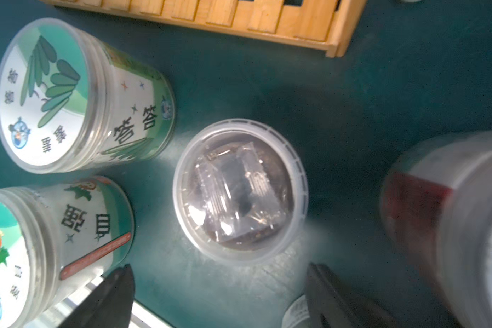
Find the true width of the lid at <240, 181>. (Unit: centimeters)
6.9 centimetres

